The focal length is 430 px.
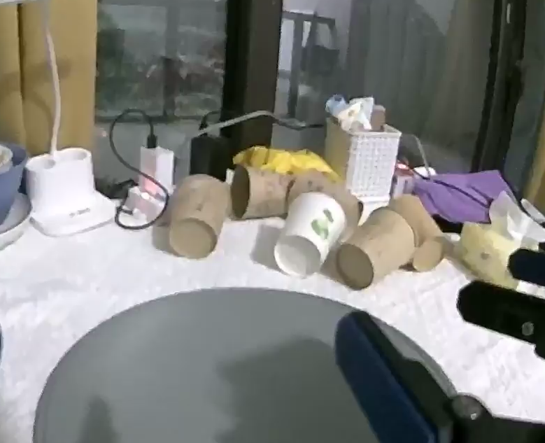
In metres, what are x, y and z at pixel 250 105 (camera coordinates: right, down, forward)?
(-0.032, -0.190, 0.690)

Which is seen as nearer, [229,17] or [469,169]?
[229,17]

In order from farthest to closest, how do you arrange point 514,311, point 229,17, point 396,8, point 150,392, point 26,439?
point 396,8 > point 229,17 > point 150,392 > point 26,439 > point 514,311

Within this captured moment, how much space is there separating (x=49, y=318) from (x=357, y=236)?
1.017 ft

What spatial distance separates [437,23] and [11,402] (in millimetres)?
1137

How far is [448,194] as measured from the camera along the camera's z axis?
0.661 meters

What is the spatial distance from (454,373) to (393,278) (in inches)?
6.16

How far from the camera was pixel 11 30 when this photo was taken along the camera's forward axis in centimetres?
39.1

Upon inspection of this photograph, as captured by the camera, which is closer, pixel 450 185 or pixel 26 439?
pixel 26 439

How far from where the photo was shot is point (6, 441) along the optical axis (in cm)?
20.3

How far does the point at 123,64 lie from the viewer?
0.622 metres

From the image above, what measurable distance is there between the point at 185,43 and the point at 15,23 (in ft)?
1.044

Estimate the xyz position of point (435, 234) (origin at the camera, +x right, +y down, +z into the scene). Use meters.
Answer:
(0.194, 0.017, 0.481)

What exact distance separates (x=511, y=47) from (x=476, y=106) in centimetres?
22.5

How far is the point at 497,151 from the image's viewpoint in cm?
117.2

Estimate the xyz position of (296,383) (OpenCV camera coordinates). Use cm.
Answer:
(2.3, 12.3, 31.2)

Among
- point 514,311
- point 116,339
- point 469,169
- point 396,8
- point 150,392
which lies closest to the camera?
point 514,311

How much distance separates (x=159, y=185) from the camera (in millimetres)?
528

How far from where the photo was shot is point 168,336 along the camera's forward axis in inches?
13.24

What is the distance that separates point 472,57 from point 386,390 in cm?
127.0

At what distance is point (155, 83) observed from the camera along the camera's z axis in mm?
666

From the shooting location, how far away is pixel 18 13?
1.286ft

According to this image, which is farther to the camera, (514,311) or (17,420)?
(17,420)
